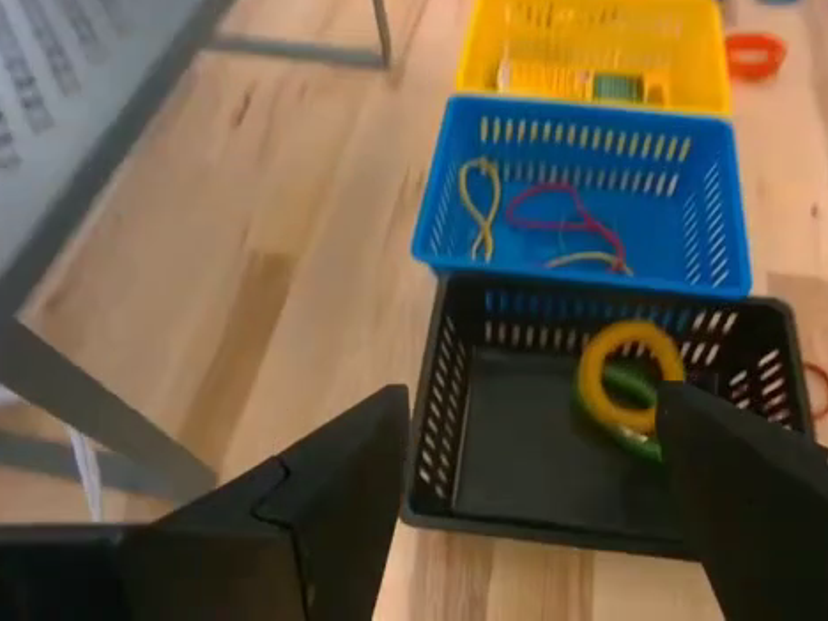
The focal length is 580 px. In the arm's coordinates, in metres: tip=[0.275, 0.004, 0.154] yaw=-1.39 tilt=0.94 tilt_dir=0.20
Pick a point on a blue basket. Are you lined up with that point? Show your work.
Blue basket: pixel (655, 181)
Where the gripper would land if it went straight down: (524, 540)
Error right in the image ~ 0.086 m
Error up in the image ~ 0.207 m
Image right, in the arm's axes = (cos(yaw), sin(yaw)) = (cos(-1.39), sin(-1.39)) = (0.180, -0.984)
Image up, in the arm's axes = (-sin(yaw), cos(yaw)) = (0.984, 0.180)
Move = error right * image right + error up * image up = 0.086 * (0.180, -0.984) + 0.207 * (0.984, 0.180) = (0.219, -0.047) m
Target = tip + move = (0.275, 0.004) + (0.219, -0.047) = (0.494, -0.043) m
Distance to move = sqrt(0.219**2 + (-0.047)**2) = 0.224 m
Lined up (within 0.02 m)? 0.224 >= 0.02, so no
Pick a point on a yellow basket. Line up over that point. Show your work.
Yellow basket: pixel (568, 43)
Where the gripper would land if it went straight down: (524, 540)
Error right in the image ~ 0.042 m
Error up in the image ~ 0.329 m
Image right, in the arm's axes = (cos(yaw), sin(yaw)) = (cos(-1.39), sin(-1.39)) = (0.180, -0.984)
Image up, in the arm's axes = (-sin(yaw), cos(yaw)) = (0.984, 0.180)
Move = error right * image right + error up * image up = 0.042 * (0.180, -0.984) + 0.329 * (0.984, 0.180) = (0.331, 0.018) m
Target = tip + move = (0.275, 0.004) + (0.331, 0.018) = (0.606, 0.022) m
Distance to move = sqrt(0.331**2 + 0.018**2) = 0.331 m
Lined up before the move (within 0.02 m)? 0.331 >= 0.02, so no
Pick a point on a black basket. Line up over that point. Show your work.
Black basket: pixel (517, 473)
Where the gripper would land if it went straight down: (524, 540)
Error right in the image ~ 0.000 m
Error up in the image ~ 0.040 m
Image right, in the arm's axes = (cos(yaw), sin(yaw)) = (cos(-1.39), sin(-1.39)) = (0.180, -0.984)
Image up, in the arm's axes = (-sin(yaw), cos(yaw)) = (0.984, 0.180)
Move = error right * image right + error up * image up = 0.000 * (0.180, -0.984) + 0.040 * (0.984, 0.180) = (0.039, 0.007) m
Target = tip + move = (0.275, 0.004) + (0.039, 0.007) = (0.314, 0.011) m
Distance to move = sqrt(0.039**2 + 0.007**2) = 0.040 m
Lined up before the move (within 0.02 m)? 0.040 >= 0.02, so no
